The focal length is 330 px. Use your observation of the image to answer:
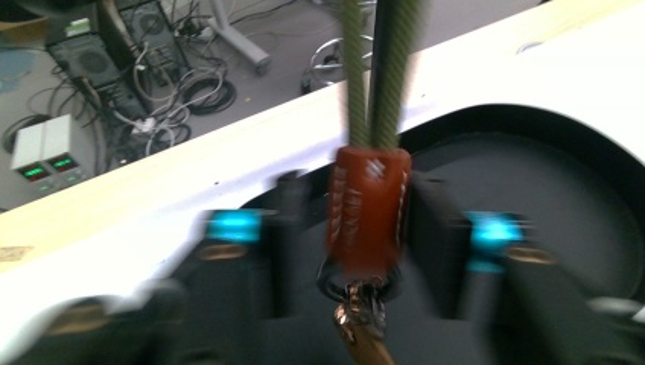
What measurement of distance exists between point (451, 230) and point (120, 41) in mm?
1551

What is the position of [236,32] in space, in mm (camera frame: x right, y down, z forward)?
(-416, -724, 1587)

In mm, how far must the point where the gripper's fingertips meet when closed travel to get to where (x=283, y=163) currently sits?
184

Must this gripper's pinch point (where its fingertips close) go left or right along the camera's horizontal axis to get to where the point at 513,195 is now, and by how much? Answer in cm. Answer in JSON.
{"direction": "right", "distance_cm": 12.5}

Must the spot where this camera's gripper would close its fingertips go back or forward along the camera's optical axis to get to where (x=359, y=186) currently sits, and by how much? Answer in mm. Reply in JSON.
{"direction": "back", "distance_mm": 31}

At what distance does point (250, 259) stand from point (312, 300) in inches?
5.38

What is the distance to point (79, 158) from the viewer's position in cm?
112.1

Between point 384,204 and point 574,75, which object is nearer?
point 384,204

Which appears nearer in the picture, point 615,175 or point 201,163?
point 615,175

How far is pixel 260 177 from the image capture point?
0.283 metres

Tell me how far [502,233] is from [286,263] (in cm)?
5.0

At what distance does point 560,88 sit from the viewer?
0.295 m

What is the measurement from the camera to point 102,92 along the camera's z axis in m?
1.197

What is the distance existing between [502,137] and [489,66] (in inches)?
4.91

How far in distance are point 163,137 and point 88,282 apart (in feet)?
3.827

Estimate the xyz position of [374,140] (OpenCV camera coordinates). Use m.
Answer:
(0.013, -0.011, 0.085)

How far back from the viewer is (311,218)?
0.234 meters

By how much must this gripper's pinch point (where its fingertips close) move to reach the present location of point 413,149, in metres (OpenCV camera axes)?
(0.059, -0.033, 0.139)

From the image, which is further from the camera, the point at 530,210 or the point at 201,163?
the point at 201,163

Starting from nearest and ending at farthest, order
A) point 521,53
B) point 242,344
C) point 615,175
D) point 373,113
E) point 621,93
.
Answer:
point 242,344 → point 373,113 → point 615,175 → point 621,93 → point 521,53

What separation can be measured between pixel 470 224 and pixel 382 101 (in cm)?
3.5

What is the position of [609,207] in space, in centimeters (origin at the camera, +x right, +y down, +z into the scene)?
(19.1, 1.7, 21.9)

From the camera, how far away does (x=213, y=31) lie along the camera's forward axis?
1.658 metres

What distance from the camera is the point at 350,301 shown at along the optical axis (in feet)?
0.305

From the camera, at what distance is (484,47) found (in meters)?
0.369

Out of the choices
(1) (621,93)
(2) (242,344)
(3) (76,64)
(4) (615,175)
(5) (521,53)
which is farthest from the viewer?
(3) (76,64)

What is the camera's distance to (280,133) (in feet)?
1.034
